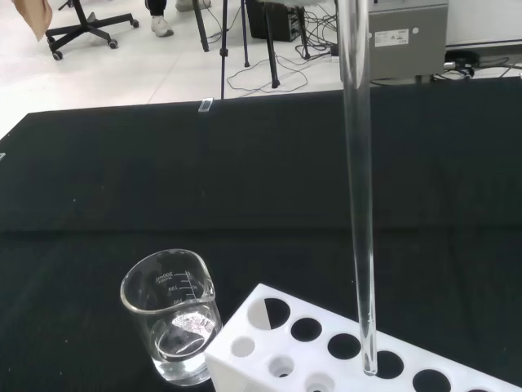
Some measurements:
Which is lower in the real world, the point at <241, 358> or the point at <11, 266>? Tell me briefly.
It's the point at <11, 266>.
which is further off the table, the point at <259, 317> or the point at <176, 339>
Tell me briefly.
The point at <259, 317> is higher.
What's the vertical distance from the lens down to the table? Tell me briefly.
The camera is at 37.2 cm.
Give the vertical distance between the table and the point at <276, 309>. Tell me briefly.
It's 7.6 cm up.
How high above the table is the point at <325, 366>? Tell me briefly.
Its height is 8.9 cm.
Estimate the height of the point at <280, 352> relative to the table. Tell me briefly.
Its height is 8.9 cm.
